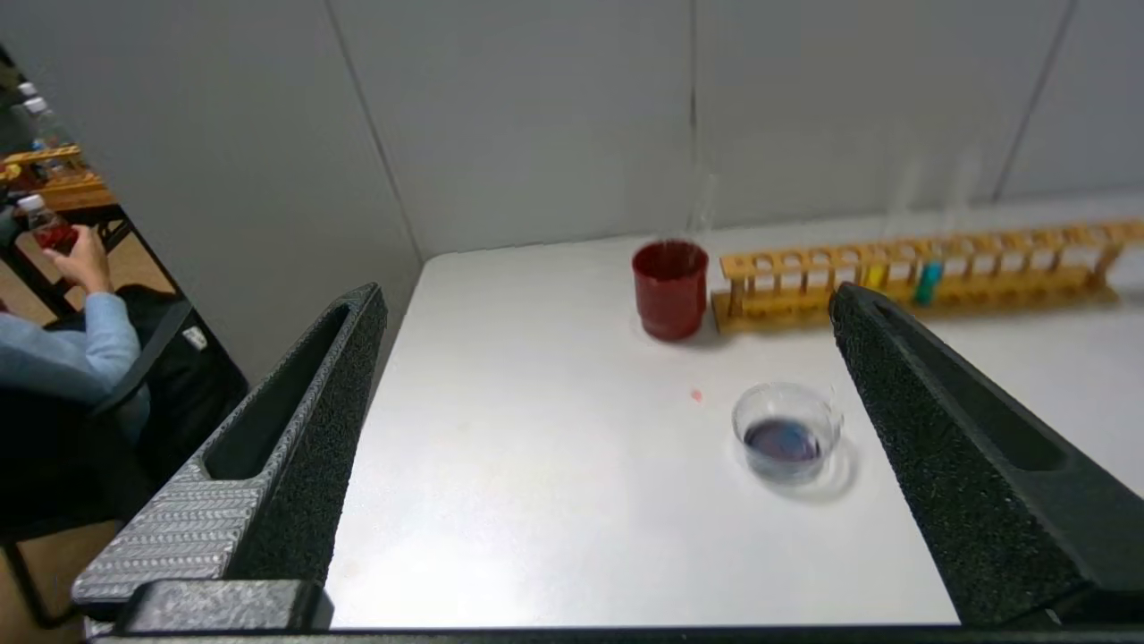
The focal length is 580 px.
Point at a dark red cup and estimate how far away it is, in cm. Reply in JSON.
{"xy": [668, 262], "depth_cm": 65.1}
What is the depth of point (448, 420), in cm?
60.6
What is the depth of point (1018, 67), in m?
0.647
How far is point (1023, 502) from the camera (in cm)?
7.0
